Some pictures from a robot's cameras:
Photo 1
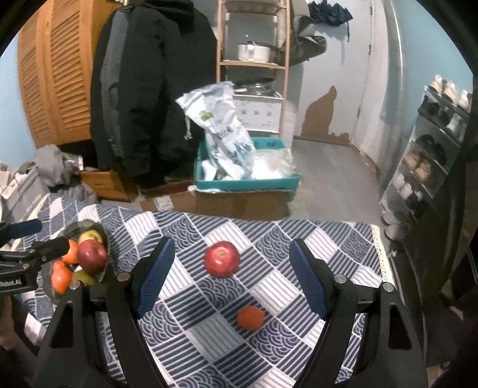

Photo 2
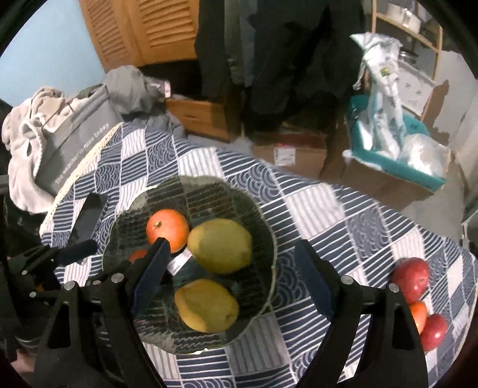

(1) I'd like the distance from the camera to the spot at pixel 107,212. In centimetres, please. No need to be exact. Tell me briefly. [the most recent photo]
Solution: Depth: 31 centimetres.
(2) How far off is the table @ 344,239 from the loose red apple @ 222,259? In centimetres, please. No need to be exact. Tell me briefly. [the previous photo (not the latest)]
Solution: Somewhere around 30 centimetres.
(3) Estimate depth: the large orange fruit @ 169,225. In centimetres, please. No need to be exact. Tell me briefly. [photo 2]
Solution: I'd estimate 23 centimetres.
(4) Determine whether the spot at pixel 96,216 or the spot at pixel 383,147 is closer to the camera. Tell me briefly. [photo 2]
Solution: The spot at pixel 96,216 is nearer.
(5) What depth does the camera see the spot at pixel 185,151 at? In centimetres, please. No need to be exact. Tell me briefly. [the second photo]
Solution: Roughly 33 centimetres from the viewpoint.
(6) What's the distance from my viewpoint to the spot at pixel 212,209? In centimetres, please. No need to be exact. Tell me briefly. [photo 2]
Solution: About 28 centimetres.
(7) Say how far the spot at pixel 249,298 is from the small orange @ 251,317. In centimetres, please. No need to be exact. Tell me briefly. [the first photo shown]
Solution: About 6 centimetres, straight-line.
